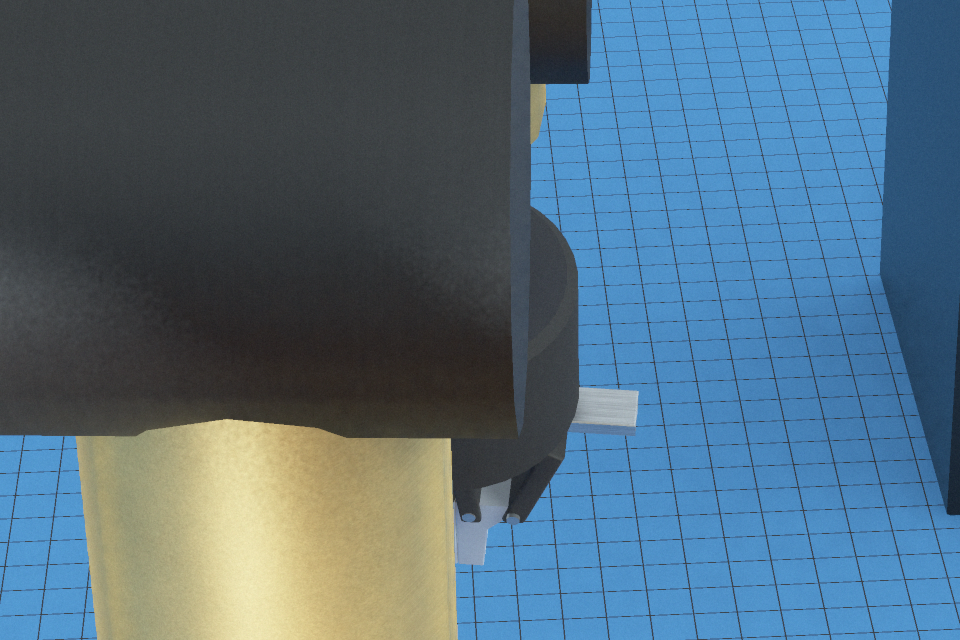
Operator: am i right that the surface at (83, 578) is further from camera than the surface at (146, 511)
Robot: yes
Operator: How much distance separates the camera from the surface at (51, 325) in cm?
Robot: 52.1
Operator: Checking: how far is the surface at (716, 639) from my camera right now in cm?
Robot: 254.7
